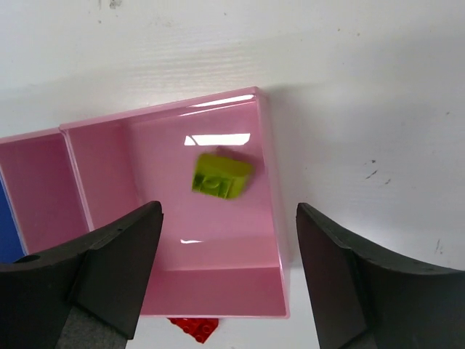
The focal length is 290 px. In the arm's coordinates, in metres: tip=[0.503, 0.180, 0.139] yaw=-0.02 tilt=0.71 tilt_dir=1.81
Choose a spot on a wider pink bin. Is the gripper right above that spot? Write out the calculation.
Wider pink bin: at (76, 176)
Spot straight below the gripper: (261, 170)
Gap right in the picture: about -0.134 m
Gap up in the picture: about 0.002 m
Picture right, in the arm's axes = (cos(yaw), sin(yaw)) = (cos(-0.02), sin(-0.02)) = (1.000, -0.020)
Picture up, in the arm's axes = (-sin(yaw), cos(yaw)) = (0.020, 1.000)
Move = gap right * picture right + gap up * picture up = -0.134 * (1.000, -0.020) + 0.002 * (0.020, 1.000) = (-0.134, 0.005) m
New position = tip + move = (0.503, 0.180) + (-0.134, 0.005) = (0.369, 0.185) m
Length of the move = sqrt((-0.134)^2 + 0.005^2) = 0.134 m
Lined up (within 0.02 m)? 0.134 >= 0.02, so no
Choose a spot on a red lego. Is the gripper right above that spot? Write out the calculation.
Red lego: at (199, 329)
Spot straight below the gripper: (261, 170)
Gap right in the picture: about -0.062 m
Gap up in the picture: about -0.169 m
Picture right, in the arm's axes = (cos(yaw), sin(yaw)) = (cos(-0.02), sin(-0.02)) = (1.000, -0.020)
Picture up, in the arm's axes = (-sin(yaw), cos(yaw)) = (0.020, 1.000)
Move = gap right * picture right + gap up * picture up = -0.062 * (1.000, -0.020) + (-0.169) * (0.020, 1.000) = (-0.065, -0.168) m
New position = tip + move = (0.503, 0.180) + (-0.065, -0.168) = (0.438, 0.012) m
Length of the move = sqrt((-0.065)^2 + (-0.168)^2) = 0.180 m
Lined up (within 0.02 m)? 0.180 >= 0.02, so no
